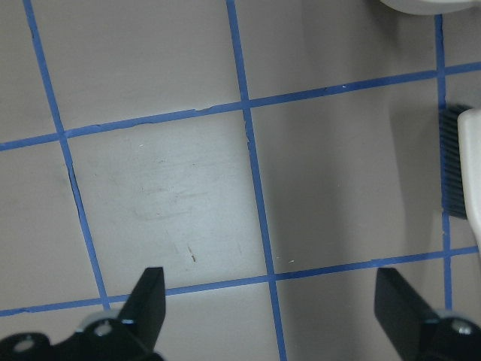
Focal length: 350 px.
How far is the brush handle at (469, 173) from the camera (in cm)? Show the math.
Actual size ≈ 13.3 cm
Edge pixels: (469, 110), (469, 222)
Apparent size = 222 − 110 = 112 px
Distance from the camera = focal length × actual size / apparent size = 350 × 13.3 / 112 = 41.6 cm
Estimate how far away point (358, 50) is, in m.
0.423
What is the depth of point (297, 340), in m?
0.506
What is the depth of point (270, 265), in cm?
48.3
